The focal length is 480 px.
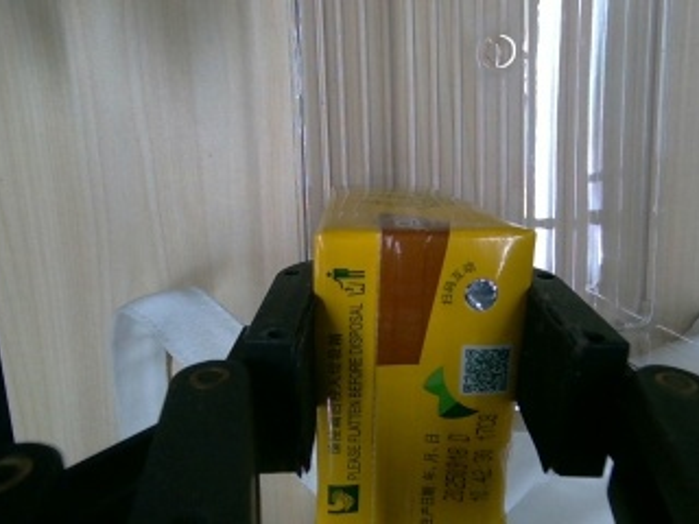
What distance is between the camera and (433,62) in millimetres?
208

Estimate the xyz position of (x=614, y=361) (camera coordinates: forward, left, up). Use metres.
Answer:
(0.068, -0.039, -0.015)

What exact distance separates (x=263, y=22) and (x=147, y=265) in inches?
4.82

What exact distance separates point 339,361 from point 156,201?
16.8 cm

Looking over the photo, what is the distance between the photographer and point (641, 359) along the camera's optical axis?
8.36 inches

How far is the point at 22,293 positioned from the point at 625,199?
28.6cm

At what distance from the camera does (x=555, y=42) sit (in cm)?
20.4

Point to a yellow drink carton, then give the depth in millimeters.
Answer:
(418, 361), 86 millimeters

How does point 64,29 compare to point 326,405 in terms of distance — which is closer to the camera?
point 326,405

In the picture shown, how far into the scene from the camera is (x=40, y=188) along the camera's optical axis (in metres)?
0.225

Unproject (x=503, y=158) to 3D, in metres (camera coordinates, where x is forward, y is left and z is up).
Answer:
(0.212, -0.070, 0.047)

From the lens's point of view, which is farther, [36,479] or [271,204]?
[271,204]

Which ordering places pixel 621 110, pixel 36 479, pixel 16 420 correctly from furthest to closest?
1. pixel 16 420
2. pixel 621 110
3. pixel 36 479

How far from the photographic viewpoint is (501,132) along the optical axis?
21.0 centimetres

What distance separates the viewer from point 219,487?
50mm

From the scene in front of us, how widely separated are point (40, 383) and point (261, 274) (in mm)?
123

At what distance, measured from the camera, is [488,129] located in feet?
0.691

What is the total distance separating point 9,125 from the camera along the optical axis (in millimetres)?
222
